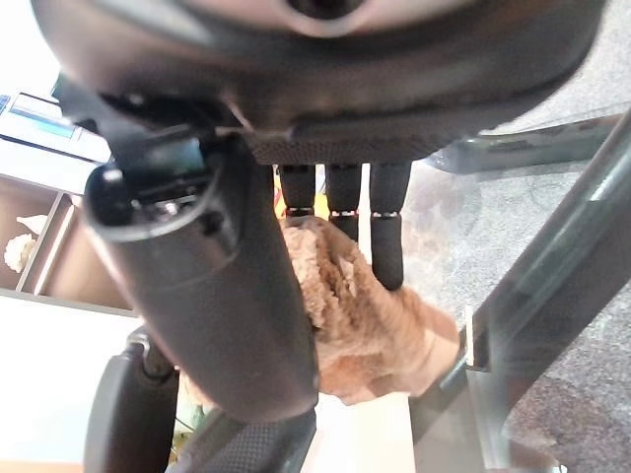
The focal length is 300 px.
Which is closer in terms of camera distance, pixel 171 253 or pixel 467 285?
pixel 171 253

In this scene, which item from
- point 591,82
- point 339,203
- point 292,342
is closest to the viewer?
point 292,342

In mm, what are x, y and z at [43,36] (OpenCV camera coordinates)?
(-40, -31, 43)

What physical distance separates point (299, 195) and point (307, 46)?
9.2cm

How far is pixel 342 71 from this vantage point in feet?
0.15

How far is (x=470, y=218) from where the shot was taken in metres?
0.74

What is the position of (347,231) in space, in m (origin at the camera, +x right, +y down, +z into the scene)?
(0.016, -0.008, 0.139)

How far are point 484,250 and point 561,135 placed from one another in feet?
0.86

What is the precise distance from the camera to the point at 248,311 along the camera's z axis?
0.06 meters

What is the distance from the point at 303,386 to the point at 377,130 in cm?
6.8

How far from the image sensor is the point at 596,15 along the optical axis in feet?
0.14

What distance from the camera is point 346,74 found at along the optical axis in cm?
4.5

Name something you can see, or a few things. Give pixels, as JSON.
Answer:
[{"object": "cloth", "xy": [365, 315]}]

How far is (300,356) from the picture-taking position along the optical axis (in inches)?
3.05

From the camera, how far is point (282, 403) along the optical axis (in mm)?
82

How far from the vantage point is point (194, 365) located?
0.218ft

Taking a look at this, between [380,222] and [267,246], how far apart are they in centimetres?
8.2
